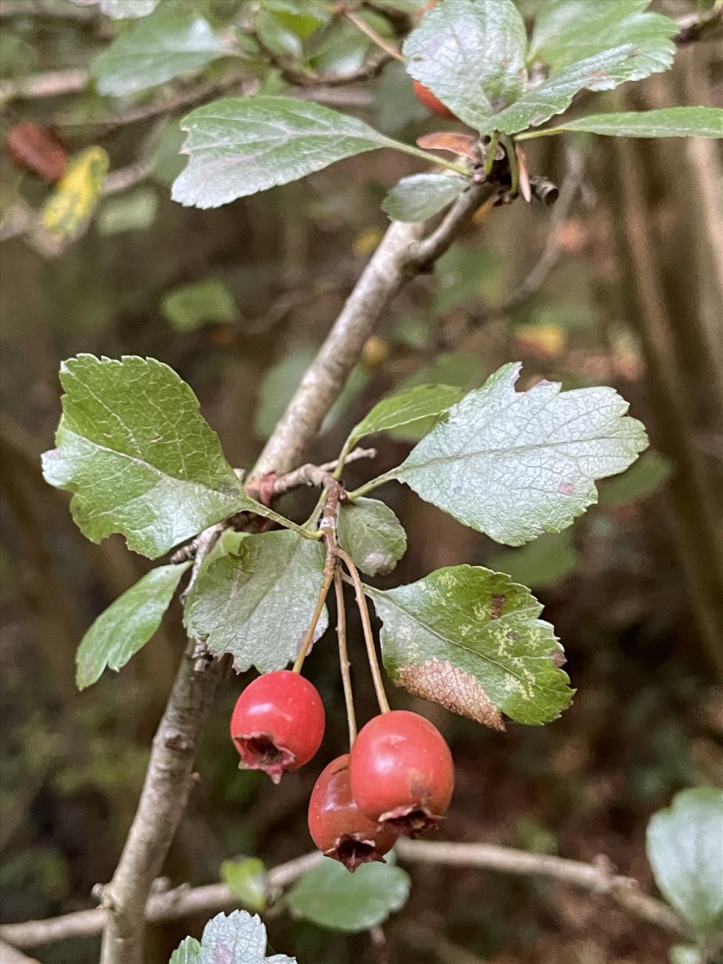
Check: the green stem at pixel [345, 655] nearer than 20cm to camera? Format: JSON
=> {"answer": true}
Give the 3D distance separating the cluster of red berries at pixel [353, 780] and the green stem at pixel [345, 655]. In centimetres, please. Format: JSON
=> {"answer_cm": 1.5}
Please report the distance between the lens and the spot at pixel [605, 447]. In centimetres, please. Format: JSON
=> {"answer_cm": 10.7}
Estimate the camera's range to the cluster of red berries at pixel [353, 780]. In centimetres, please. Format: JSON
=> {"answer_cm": 10.3}
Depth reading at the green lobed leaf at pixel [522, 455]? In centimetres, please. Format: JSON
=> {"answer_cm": 10.9}
